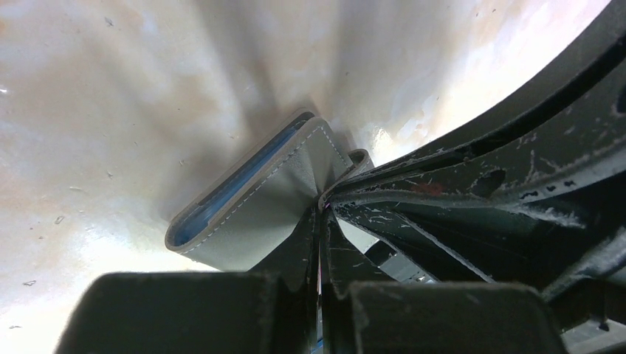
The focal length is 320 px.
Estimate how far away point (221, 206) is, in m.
0.125
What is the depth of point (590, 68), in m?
0.067
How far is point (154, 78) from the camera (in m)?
0.092
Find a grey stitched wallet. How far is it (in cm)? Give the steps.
Position in the image: (240, 219)
Endpoints: (193, 259), (333, 139)
Span in pixels = √((333 - 193)² + (259 - 139)²) = 184 px
True span ≈ 7.2 cm
Distance from the camera = focal length × true span / span in pixels = 320 × 7.2 / 184 = 12.5 cm
